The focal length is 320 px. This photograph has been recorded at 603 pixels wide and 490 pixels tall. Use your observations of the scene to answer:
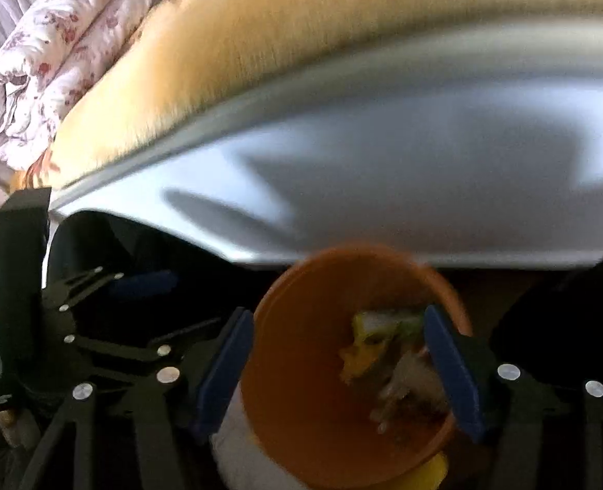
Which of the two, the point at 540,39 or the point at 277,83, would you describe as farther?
the point at 277,83

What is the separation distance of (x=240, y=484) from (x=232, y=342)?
0.236m

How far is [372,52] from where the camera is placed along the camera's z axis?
127 millimetres

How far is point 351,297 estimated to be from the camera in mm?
405

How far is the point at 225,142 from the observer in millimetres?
272

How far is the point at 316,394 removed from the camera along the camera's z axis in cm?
40.4

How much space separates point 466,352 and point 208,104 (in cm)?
19.0

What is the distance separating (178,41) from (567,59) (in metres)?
0.211

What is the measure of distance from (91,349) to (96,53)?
688mm

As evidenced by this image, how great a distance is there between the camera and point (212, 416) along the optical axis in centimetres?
7.7

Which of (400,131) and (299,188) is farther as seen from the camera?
(299,188)

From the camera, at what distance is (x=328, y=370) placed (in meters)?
0.440

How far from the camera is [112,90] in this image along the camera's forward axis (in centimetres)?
21.8

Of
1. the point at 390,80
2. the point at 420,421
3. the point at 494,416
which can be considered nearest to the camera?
the point at 494,416

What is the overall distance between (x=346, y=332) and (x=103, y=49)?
30.01 inches

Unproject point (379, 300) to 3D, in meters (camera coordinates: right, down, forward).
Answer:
(0.105, 0.077, 0.421)

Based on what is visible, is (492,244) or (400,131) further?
(492,244)

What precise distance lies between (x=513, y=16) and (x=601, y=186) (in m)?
0.203

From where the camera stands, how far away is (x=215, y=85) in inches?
6.39

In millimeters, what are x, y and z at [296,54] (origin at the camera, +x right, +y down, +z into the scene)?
(-5, -91, 133)

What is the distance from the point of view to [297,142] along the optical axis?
253 millimetres

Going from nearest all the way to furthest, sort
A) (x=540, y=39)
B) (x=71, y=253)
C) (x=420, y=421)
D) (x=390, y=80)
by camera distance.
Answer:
(x=540, y=39) < (x=390, y=80) < (x=71, y=253) < (x=420, y=421)

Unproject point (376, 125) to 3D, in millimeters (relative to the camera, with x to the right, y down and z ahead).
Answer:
(52, -84, 208)
